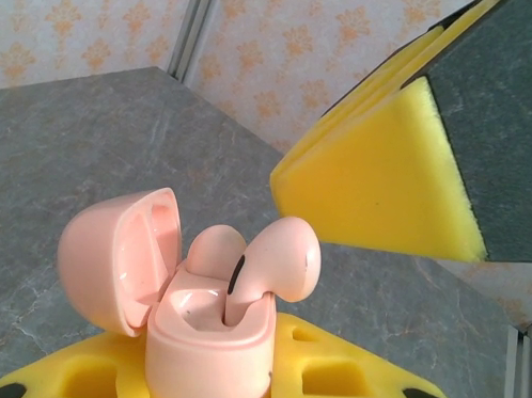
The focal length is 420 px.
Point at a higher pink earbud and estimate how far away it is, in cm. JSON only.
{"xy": [285, 258], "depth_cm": 7.2}
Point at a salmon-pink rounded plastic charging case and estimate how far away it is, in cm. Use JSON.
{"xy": [212, 354], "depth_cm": 5.8}
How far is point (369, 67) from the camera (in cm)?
64.7
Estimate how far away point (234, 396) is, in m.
0.06
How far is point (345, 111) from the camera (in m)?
0.11
